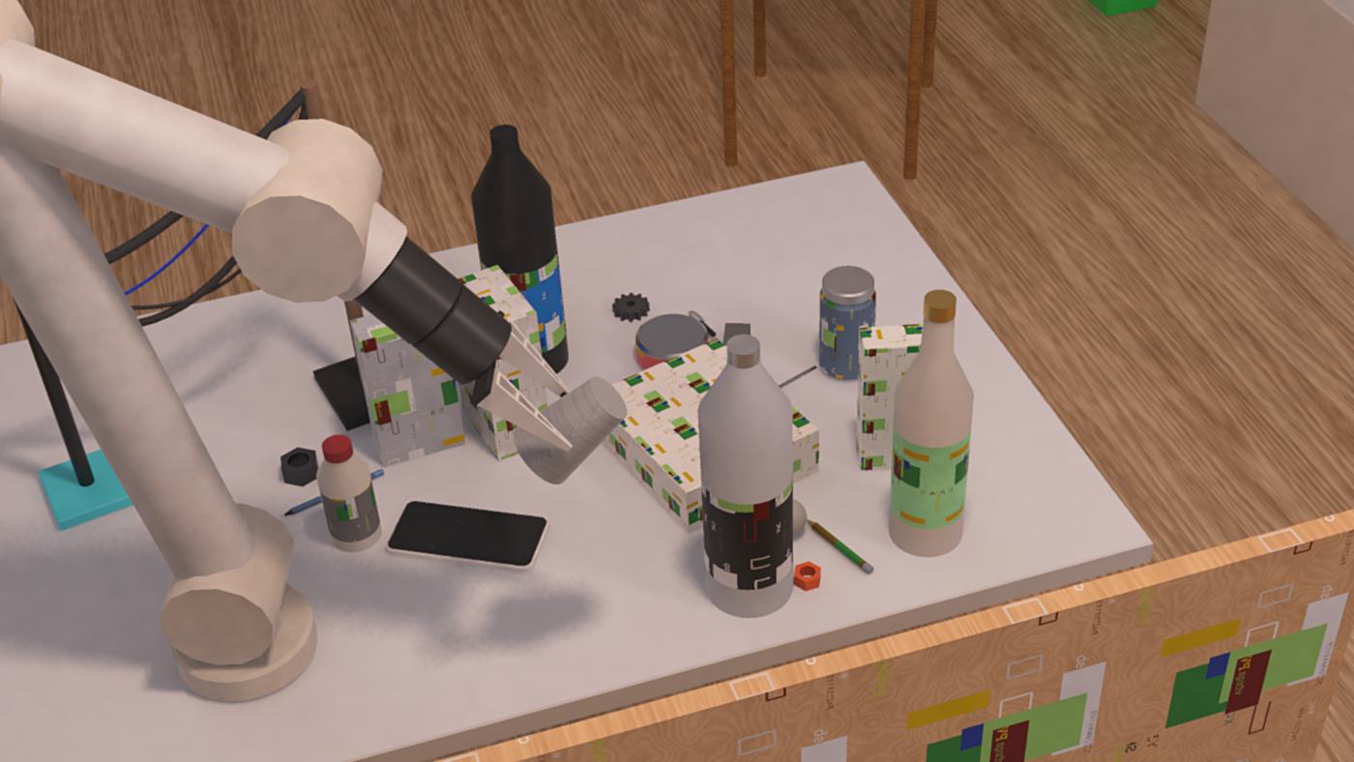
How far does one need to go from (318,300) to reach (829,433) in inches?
27.90

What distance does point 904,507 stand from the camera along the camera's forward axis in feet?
5.803

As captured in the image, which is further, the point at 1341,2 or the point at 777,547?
the point at 1341,2

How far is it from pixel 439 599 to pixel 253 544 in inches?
8.37

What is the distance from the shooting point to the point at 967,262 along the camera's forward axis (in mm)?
3445

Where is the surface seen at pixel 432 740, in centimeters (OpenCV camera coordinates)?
(-22.8, 33.6, 164.8)

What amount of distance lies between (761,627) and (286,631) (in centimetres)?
46.3

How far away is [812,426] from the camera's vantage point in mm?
1871

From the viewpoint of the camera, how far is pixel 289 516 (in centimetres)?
188.7

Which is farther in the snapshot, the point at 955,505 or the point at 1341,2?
the point at 1341,2

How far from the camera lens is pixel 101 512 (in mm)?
1895

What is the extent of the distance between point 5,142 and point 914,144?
99.05 inches

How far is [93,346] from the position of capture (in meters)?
1.453

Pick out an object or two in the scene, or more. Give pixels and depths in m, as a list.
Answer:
- nut [299,466]: 1.948 m
- bottle [931,439]: 1.697 m

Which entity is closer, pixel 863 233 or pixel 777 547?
pixel 777 547

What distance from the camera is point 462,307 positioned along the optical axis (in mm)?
1469

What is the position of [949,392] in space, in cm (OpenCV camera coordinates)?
(25.9, 1.1, 167.4)

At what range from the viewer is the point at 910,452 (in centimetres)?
171.8
